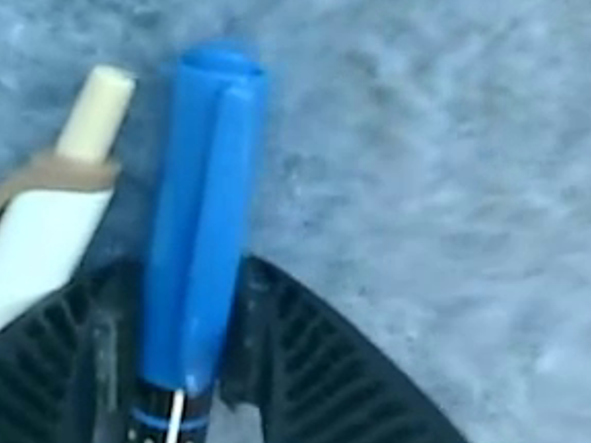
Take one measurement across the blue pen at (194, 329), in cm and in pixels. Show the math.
Actual size ≈ 1.0 cm
Endpoints: (142, 321), (225, 334)
Size in pixels = √((225 − 142)² + (334 − 321)²) = 84 px
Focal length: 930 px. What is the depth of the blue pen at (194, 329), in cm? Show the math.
Depth = focal length × actual size / size in pixels = 930 × 1.0 / 84 = 11.1 cm
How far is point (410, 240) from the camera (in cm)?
11.8
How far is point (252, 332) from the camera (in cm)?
10.6
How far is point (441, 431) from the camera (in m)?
0.091
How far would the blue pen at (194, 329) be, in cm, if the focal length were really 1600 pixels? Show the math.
Depth = focal length × actual size / size in pixels = 1600 × 1.0 / 84 = 19.0 cm
